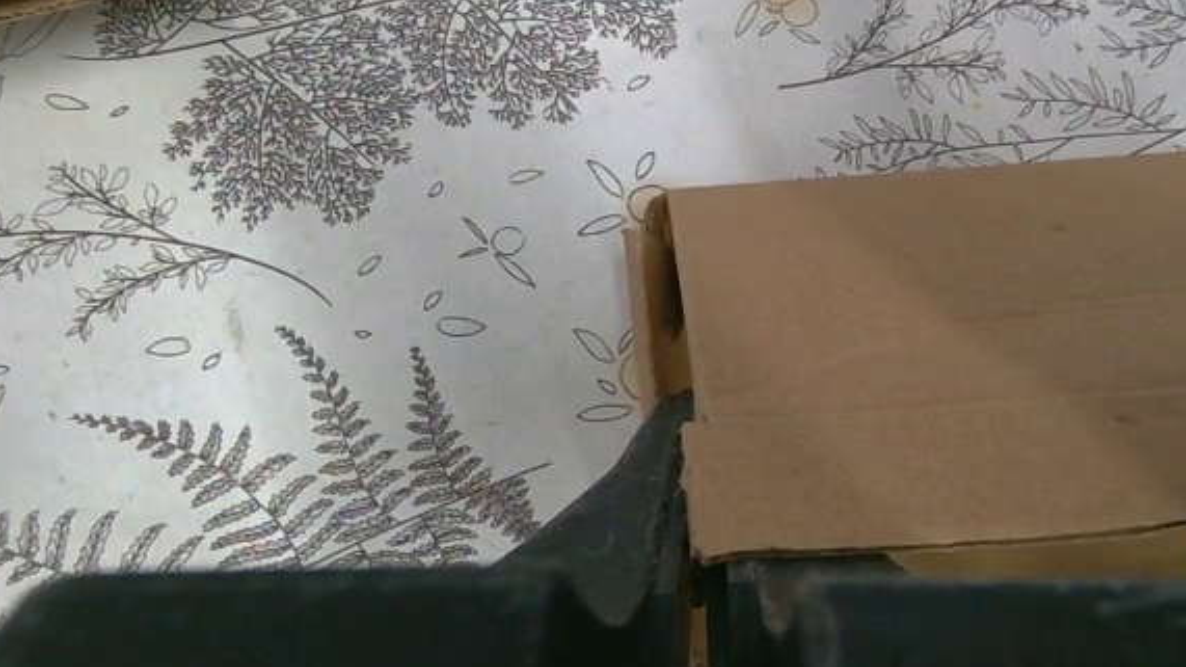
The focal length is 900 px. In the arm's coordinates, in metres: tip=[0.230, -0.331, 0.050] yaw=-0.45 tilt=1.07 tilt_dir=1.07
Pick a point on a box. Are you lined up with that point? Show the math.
Box: pixel (950, 339)
Spot straight below the gripper: (696, 432)
Error right in the picture ≈ 0.030 m
Error up in the picture ≈ 0.009 m
Picture right, in the arm's axes = (cos(yaw), sin(yaw)) = (cos(-0.45), sin(-0.45)) = (0.900, -0.435)
Picture up, in the arm's axes = (-sin(yaw), cos(yaw)) = (0.435, 0.900)
Move = error right · picture right + error up · picture up = 0.030 · (0.900, -0.435) + 0.009 · (0.435, 0.900) = (0.031, -0.005) m
Target = tip + move = (0.230, -0.331) + (0.031, -0.005) = (0.261, -0.336) m
Length of the move = √(0.031² + (-0.005)²) = 0.031 m
Lined up (within 0.02 m)? 0.031 ≥ 0.02, so no
